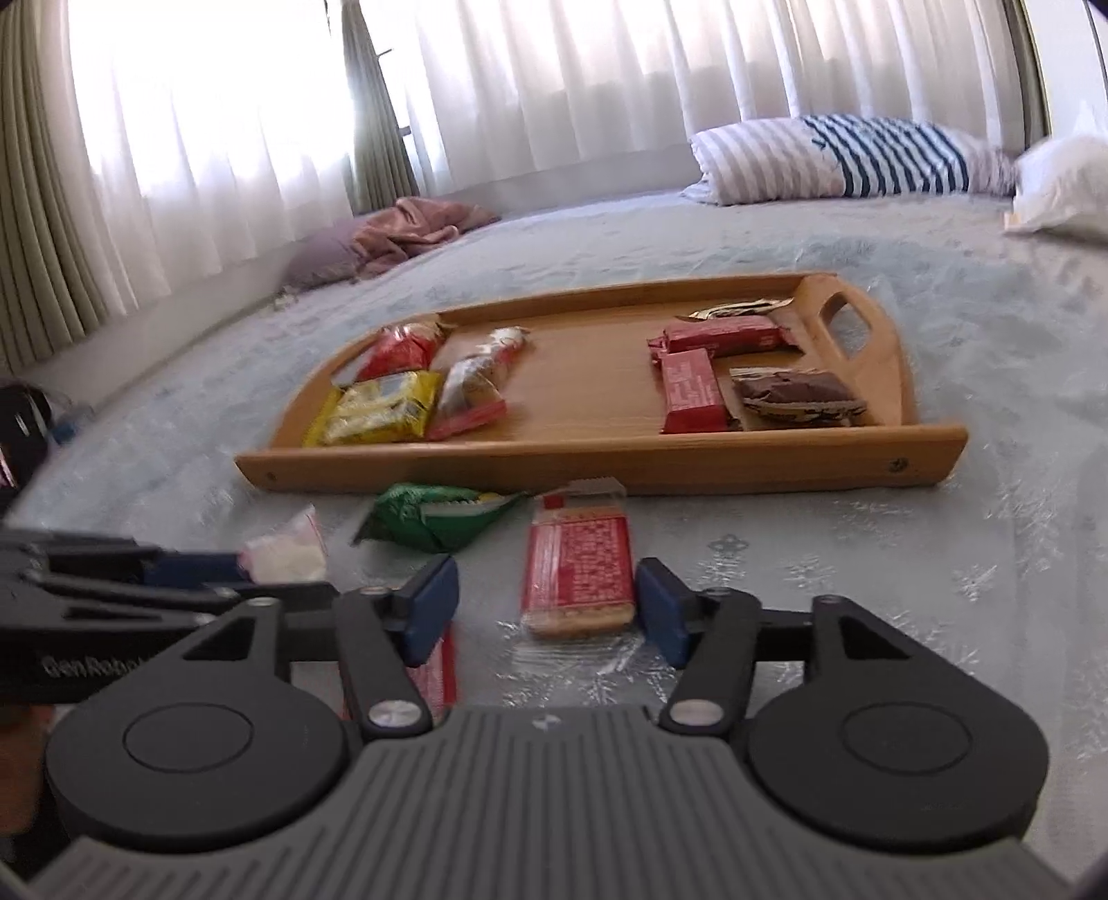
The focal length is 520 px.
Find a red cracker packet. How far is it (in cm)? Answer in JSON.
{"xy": [579, 588], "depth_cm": 15.1}
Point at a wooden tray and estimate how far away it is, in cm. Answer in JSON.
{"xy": [586, 404], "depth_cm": 27.8}
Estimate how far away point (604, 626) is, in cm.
14.6
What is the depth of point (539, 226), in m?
1.18
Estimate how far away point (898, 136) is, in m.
0.93
